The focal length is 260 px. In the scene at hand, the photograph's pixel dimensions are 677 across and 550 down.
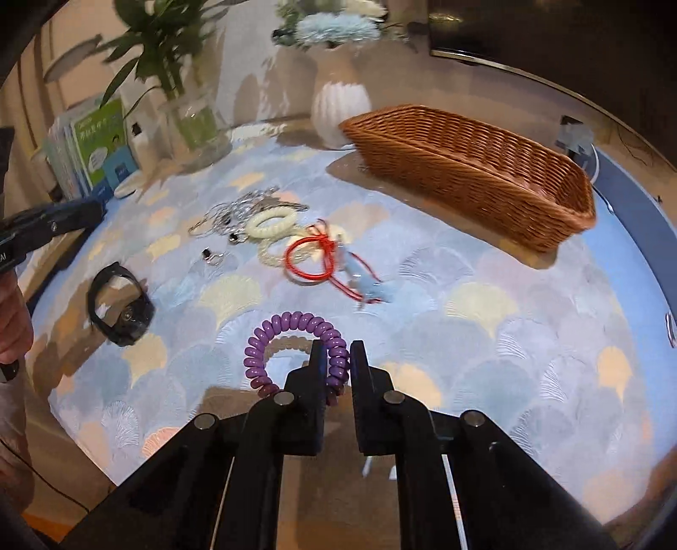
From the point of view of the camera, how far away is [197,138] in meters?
0.38

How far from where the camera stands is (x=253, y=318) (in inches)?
7.30

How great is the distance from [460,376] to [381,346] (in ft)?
0.18

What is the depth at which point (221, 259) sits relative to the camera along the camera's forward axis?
9.20 inches

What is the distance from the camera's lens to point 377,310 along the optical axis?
0.18 m

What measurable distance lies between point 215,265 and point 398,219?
0.595 feet

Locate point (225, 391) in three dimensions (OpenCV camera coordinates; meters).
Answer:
(-0.074, 0.072, 0.149)

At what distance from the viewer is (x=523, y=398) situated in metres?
0.12

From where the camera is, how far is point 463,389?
135 mm

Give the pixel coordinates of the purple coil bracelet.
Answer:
(296, 347)

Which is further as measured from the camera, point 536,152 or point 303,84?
point 303,84

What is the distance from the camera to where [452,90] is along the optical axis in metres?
0.36

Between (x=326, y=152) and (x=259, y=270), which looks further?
(x=326, y=152)

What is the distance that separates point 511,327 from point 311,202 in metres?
0.23

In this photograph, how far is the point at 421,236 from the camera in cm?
22.2

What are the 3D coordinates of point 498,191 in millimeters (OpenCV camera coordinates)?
(134, -75, 177)

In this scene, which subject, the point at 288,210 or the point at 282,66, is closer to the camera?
the point at 288,210

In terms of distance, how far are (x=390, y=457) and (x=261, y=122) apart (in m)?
0.57
